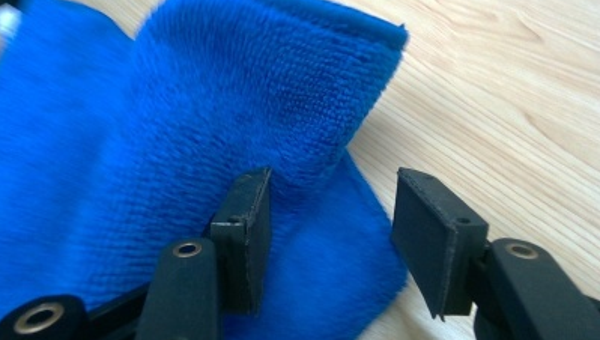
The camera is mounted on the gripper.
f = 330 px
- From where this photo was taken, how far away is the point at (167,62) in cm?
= 11
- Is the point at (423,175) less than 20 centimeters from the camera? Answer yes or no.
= Yes.
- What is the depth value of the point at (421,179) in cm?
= 9
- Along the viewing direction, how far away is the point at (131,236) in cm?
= 10
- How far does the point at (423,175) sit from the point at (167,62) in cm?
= 9
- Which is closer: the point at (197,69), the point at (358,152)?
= point at (197,69)
